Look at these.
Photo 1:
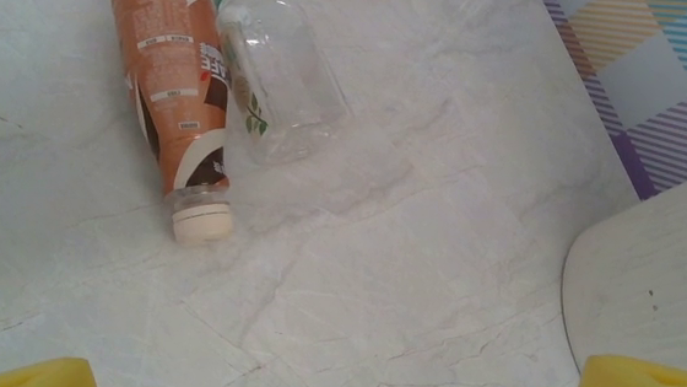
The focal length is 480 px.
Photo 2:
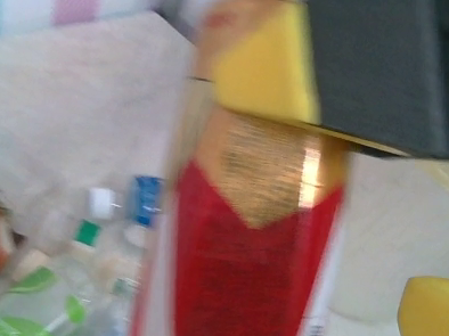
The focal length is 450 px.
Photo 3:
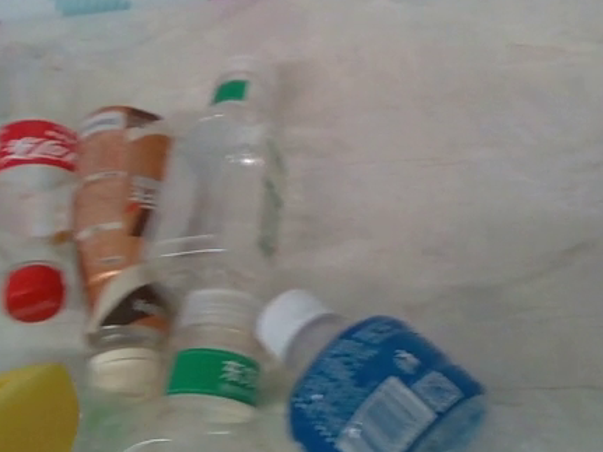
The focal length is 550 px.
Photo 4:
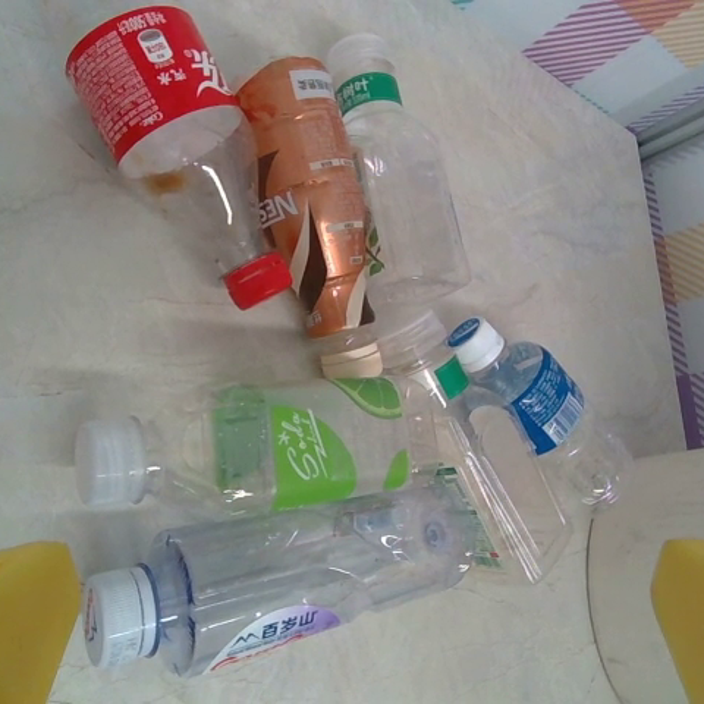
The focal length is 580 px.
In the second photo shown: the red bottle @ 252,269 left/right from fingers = Right by 2.5 cm
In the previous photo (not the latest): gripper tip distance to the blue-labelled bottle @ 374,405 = 9.4 cm
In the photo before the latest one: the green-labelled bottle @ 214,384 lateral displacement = Left by 5.2 cm
